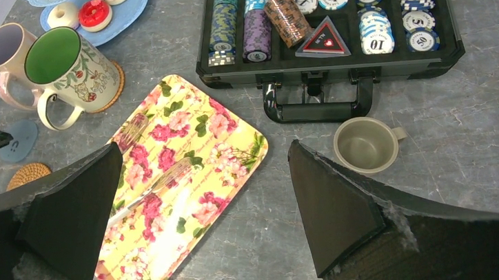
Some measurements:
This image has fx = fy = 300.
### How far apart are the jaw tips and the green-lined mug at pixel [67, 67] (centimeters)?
My estimate: 38.7 cm.

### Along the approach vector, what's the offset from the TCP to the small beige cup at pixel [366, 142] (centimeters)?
The small beige cup at pixel [366, 142] is 13.1 cm ahead.

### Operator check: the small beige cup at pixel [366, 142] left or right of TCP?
My answer: right.

